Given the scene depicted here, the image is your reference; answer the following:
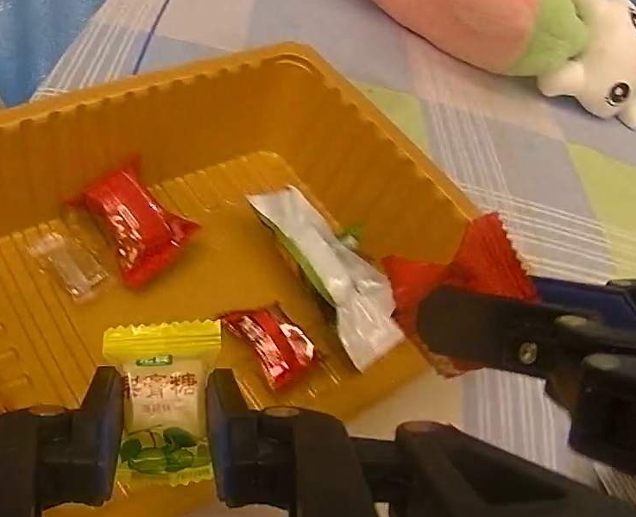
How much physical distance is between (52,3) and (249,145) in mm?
568

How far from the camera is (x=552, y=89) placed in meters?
0.572

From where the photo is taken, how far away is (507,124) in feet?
1.759

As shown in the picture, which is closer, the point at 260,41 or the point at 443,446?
the point at 443,446

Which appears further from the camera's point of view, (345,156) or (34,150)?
(345,156)

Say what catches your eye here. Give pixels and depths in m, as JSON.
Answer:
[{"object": "white-green packet", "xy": [327, 267], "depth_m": 0.339}, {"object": "checked bench", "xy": [573, 164], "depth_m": 0.528}, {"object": "yellow candy", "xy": [163, 397], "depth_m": 0.149}]

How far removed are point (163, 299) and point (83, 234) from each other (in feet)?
0.194

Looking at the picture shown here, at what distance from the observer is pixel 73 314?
0.983ft

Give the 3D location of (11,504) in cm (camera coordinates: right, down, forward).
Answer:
(-3.6, 3.1, 6.8)

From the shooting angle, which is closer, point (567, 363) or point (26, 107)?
point (567, 363)

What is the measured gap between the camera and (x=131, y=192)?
0.318 m

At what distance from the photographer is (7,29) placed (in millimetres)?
794

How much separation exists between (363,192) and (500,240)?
205mm

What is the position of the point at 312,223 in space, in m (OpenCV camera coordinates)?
(-0.003, -0.019, 0.356)

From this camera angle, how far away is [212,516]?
26.1 cm

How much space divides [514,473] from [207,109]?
12.41 inches

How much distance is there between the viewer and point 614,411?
4.55 inches

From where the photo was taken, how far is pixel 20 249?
31.4 cm
